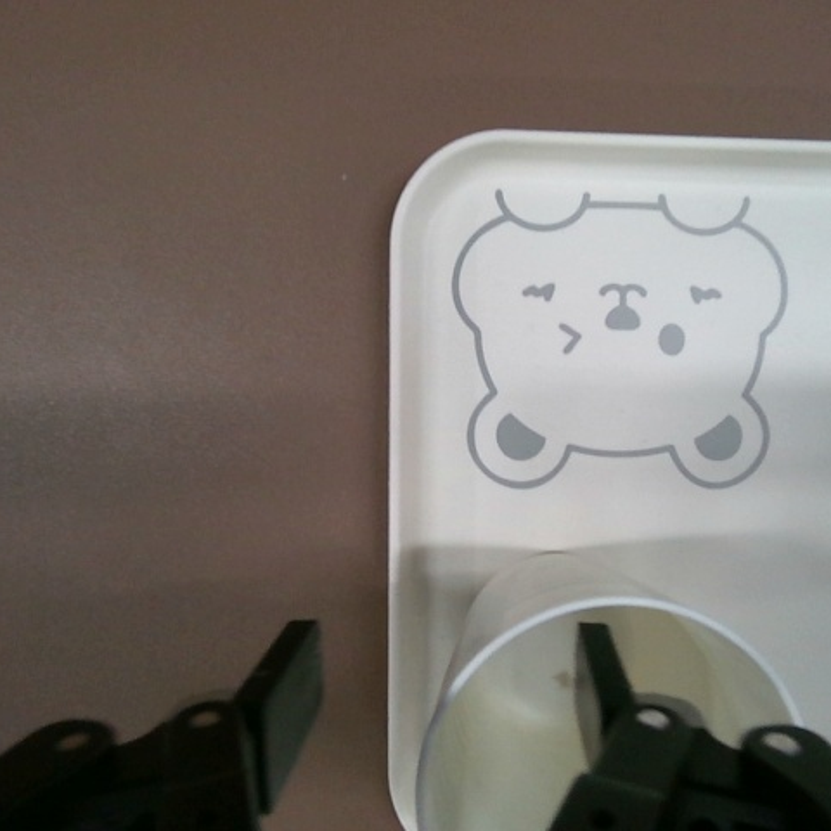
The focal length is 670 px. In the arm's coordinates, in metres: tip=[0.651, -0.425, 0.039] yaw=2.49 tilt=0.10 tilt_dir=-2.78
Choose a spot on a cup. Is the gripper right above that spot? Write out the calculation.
Cup: pixel (504, 757)
Going straight down, the gripper lands at: (446, 676)
Error right in the image: about 0.016 m
Error up in the image: about -0.037 m
Image right, in the arm's axes = (cos(yaw), sin(yaw)) = (cos(2.49), sin(2.49)) = (-0.795, 0.606)
Image up, in the arm's axes = (-sin(yaw), cos(yaw)) = (-0.606, -0.795)
Move = error right * image right + error up * image up = 0.016 * (-0.795, 0.606) + (-0.037) * (-0.606, -0.795) = (0.010, 0.039) m
Target = tip + move = (0.651, -0.425) + (0.010, 0.039) = (0.661, -0.386) m
Distance to move = sqrt(0.010^2 + 0.039^2) = 0.040 m
Lined up (within 0.02 m)? 0.040 >= 0.02, so no
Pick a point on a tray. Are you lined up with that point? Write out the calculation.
Tray: pixel (719, 367)
Going straight down, the gripper lands at: (446, 676)
Error right in the image: about 0.086 m
Error up in the image: about 0.077 m
Image right, in the arm's axes = (cos(yaw), sin(yaw)) = (cos(2.49), sin(2.49)) = (-0.795, 0.606)
Image up, in the arm's axes = (-sin(yaw), cos(yaw)) = (-0.606, -0.795)
Move = error right * image right + error up * image up = 0.086 * (-0.795, 0.606) + 0.077 * (-0.606, -0.795) = (-0.115, -0.009) m
Target = tip + move = (0.651, -0.425) + (-0.115, -0.009) = (0.536, -0.434) m
Distance to move = sqrt((-0.115)^2 + (-0.009)^2) = 0.115 m
Lined up (within 0.02 m)? 0.115 >= 0.02, so no
